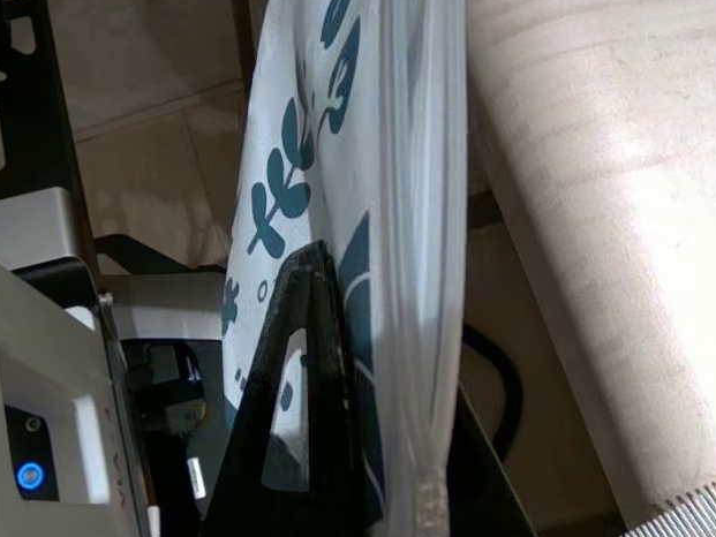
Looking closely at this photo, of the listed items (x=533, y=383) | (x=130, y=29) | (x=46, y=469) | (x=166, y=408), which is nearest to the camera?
(x=46, y=469)

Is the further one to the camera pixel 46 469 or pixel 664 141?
pixel 46 469

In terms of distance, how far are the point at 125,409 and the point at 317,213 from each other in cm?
39.2

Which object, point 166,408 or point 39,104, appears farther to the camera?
point 166,408

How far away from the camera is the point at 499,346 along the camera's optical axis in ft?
3.46

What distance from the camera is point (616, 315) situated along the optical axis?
293mm

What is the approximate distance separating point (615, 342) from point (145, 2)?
3.858 feet

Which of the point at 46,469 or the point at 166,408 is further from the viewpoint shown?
the point at 166,408

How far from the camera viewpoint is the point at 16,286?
325 millimetres

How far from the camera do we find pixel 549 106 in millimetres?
312

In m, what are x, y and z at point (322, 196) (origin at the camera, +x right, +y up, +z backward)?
(-0.006, 0.011, -0.118)

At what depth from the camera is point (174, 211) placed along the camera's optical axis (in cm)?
113.8

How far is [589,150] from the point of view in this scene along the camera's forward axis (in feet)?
0.99

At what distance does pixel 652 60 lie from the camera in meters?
0.31

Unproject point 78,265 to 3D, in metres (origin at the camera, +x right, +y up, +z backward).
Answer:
(-0.185, 0.003, -0.477)

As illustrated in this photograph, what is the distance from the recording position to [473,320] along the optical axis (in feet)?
3.51

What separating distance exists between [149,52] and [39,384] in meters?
0.99

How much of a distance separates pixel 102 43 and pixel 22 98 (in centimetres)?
79.0

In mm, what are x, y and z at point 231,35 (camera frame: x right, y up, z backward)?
(-214, 389, -1235)

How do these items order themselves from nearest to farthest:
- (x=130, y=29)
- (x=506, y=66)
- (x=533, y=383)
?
(x=506, y=66) < (x=533, y=383) < (x=130, y=29)

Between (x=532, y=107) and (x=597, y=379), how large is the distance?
113mm

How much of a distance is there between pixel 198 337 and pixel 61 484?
0.38 meters

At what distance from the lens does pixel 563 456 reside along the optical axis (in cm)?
101.5
